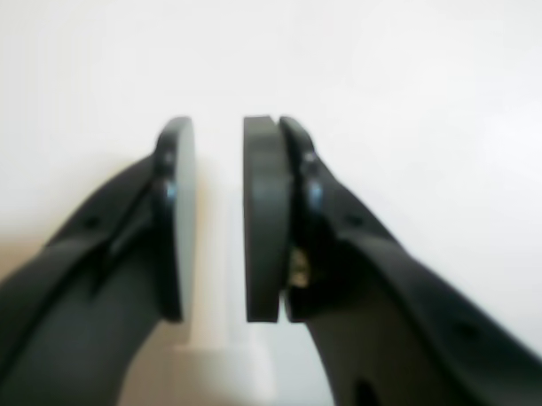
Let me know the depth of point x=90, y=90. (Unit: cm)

16.3

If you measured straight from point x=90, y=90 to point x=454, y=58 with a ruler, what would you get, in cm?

12.1

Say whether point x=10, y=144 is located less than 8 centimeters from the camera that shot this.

No.

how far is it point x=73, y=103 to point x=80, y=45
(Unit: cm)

2.1

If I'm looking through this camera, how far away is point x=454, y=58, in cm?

15.0

